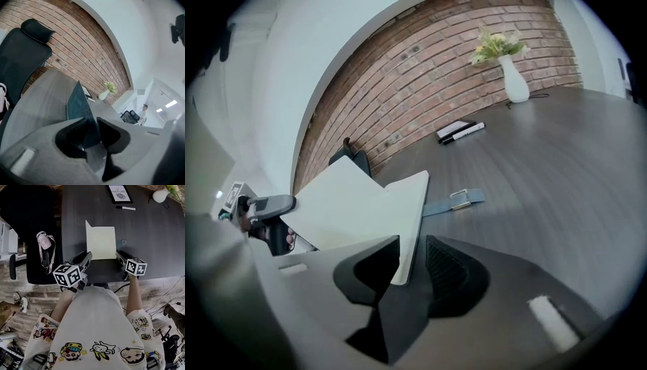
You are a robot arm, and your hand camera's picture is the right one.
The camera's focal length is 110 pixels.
Length of the straight line joining the surface at (368, 174) and the surface at (467, 192), in millimeters? Reply in plain English.
Answer: Estimated: 576 mm.
How far back from the lens is the buckled strap near (456, 201), in millimeters? Reply in plain English.
Answer: 140 mm, roughly.
nearer the camera? the surface at (512, 136) or the surface at (368, 174)
Reply in plain English.
Answer: Going with the surface at (512, 136).
Out of the surface at (370, 99) and the surface at (427, 231), which is closer in? Reply in plain English.
Answer: The surface at (427, 231) is closest.
